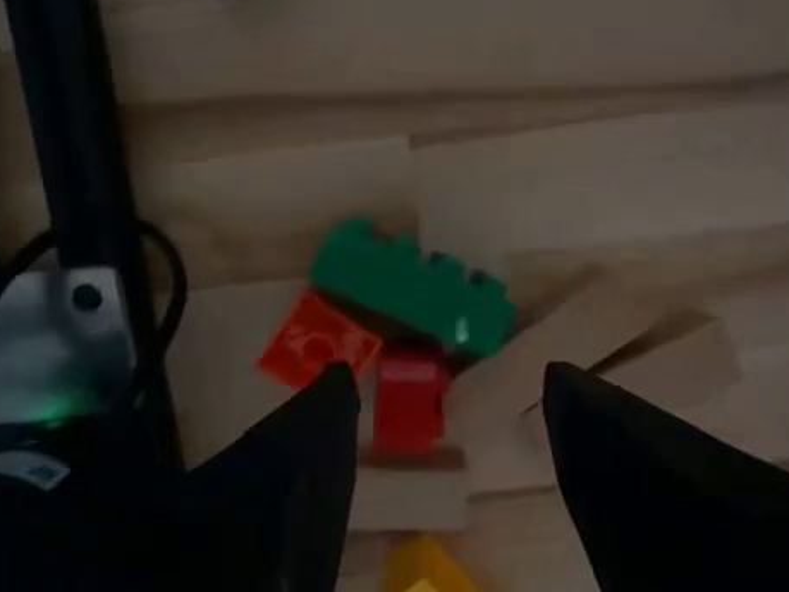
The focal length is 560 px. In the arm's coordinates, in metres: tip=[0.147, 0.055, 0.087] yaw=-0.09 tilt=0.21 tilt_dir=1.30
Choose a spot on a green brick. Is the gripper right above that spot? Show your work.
Green brick: pixel (447, 300)
Spot straight below the gripper: (429, 317)
Offset right in the picture ≈ 0.006 m
Offset up in the picture ≈ 0.006 m
Picture right, in the arm's axes = (cos(yaw), sin(yaw)) = (cos(-0.09), sin(-0.09)) = (0.996, -0.090)
Picture up, in the arm's axes = (-sin(yaw), cos(yaw)) = (0.090, 0.996)
Move = offset right · picture right + offset up · picture up = 0.006 · (0.996, -0.090) + 0.006 · (0.090, 0.996) = (0.007, 0.005) m
Target = tip + move = (0.147, 0.055) + (0.007, 0.005) = (0.154, 0.060) m
Length of the move = √(0.007² + 0.005²) = 0.009 m
Lined up (within 0.02 m)? 0.009 < 0.02, so yes
